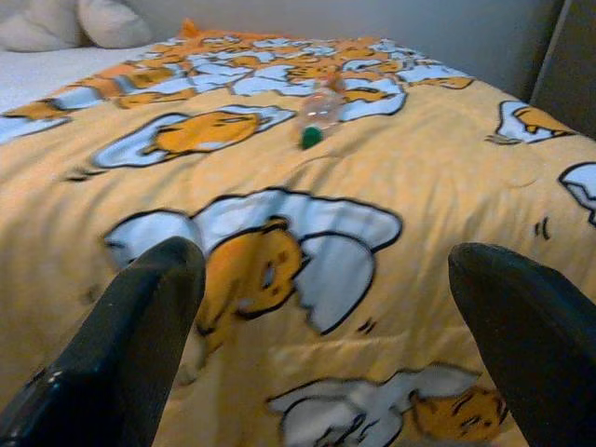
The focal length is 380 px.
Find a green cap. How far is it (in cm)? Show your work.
Pixel: (311, 134)
Edge pixels: (301, 140), (321, 130)
Apparent size = √((321 - 301)² + (140 - 130)²) = 22 px
Actual size ≈ 2.9 cm
Depth = focal length × actual size / apparent size = 380 × 2.9 / 22 = 50.1 cm
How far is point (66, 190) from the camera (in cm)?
39.5
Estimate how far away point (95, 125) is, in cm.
52.0
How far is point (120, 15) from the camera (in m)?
1.222
